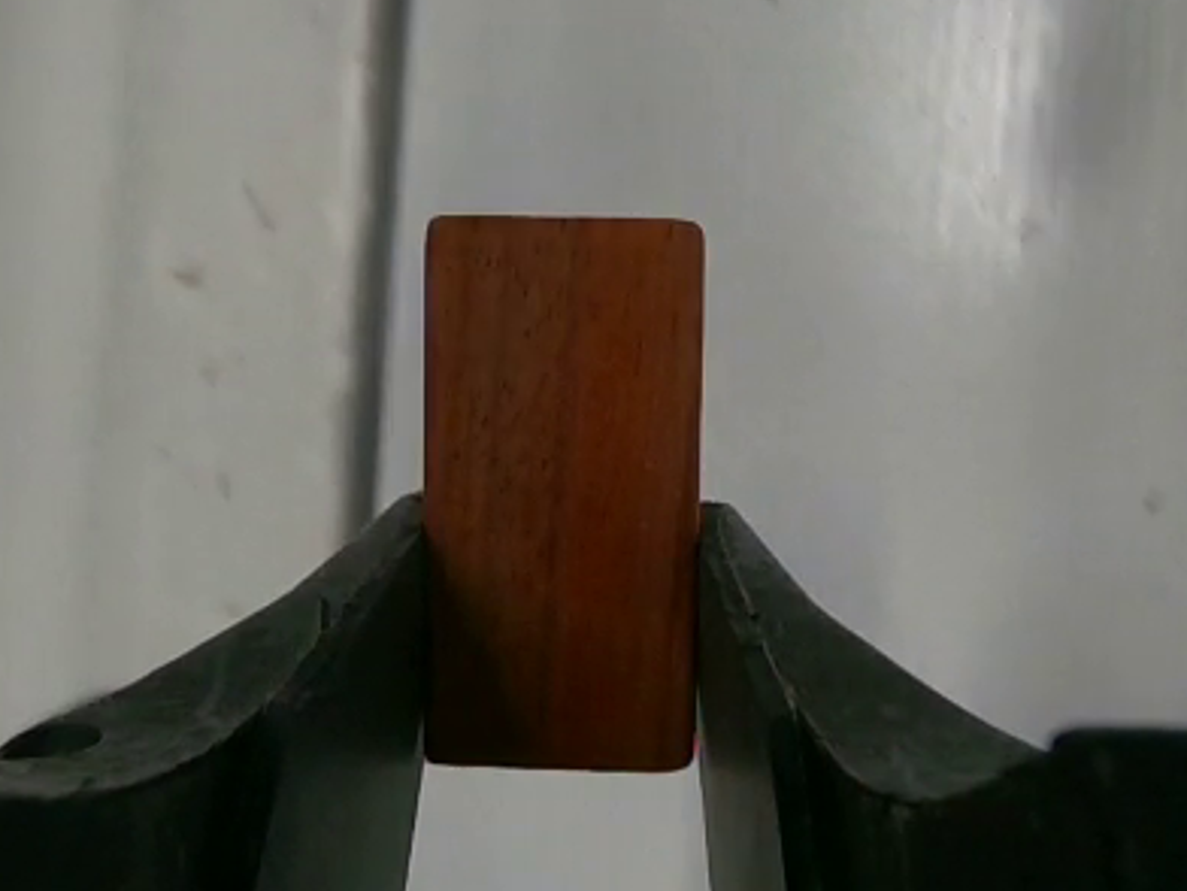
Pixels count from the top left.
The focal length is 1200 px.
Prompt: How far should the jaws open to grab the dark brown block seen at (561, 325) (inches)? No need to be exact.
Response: 1 inch wide.

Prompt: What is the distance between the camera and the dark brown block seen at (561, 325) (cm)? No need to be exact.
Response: Roughly 12 centimeters from the viewpoint.

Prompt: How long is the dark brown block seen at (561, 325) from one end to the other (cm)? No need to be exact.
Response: It measures roughly 6 centimeters.

